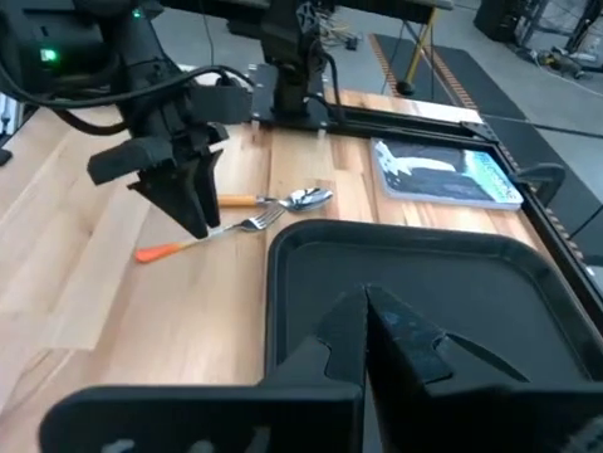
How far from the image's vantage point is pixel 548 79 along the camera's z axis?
4154 millimetres

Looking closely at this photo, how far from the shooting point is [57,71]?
0.30 meters

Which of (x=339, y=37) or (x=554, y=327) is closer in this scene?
(x=554, y=327)

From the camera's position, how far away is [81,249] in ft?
1.47

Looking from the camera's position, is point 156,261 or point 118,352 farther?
point 156,261

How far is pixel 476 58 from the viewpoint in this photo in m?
4.27

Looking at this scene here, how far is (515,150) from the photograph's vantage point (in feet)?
9.16

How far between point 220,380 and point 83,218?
261 millimetres

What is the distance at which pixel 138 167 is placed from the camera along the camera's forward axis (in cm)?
30.9

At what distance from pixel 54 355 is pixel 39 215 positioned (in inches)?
7.48

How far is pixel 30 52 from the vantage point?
11.23 inches

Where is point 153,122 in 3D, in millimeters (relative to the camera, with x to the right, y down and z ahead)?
(-123, -87, 348)

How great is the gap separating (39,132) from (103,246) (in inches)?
10.07

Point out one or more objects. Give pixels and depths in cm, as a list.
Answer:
- spoon [295,198]: 55.0 cm

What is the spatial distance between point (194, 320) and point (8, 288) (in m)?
0.18

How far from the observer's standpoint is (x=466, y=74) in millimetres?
3832

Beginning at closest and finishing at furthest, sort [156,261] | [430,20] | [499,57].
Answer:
[156,261], [430,20], [499,57]

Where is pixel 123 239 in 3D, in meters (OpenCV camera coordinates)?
(-0.197, 0.015, 0.465)
